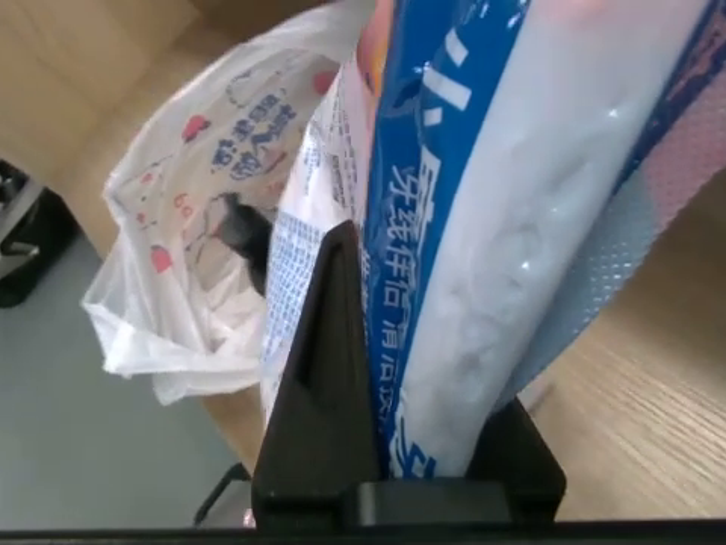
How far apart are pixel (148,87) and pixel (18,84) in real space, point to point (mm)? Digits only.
163

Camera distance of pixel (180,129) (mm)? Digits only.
402

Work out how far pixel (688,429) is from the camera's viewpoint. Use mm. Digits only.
292

